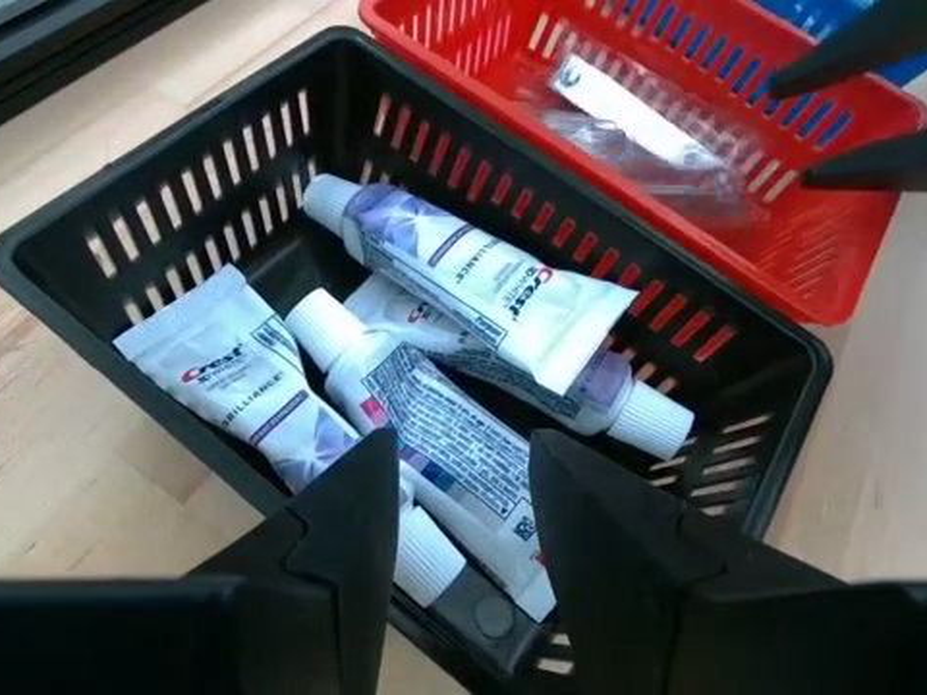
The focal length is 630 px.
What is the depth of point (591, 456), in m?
0.092
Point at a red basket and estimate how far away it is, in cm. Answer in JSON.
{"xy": [489, 45], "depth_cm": 23.9}
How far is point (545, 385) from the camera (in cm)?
15.0
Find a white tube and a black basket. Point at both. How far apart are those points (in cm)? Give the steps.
White tube: pixel (535, 309), depth ≈ 15.6 cm
Black basket: pixel (188, 209), depth ≈ 15.5 cm
Gap across the image ≈ 9.0 cm
Depth gap = 15.6 - 15.5 = 0.1 cm
Total distance = √(gap across the image² + depth gap²) = √(9.0² + 0.1²) = 9.0 cm
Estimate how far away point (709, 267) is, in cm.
15.3
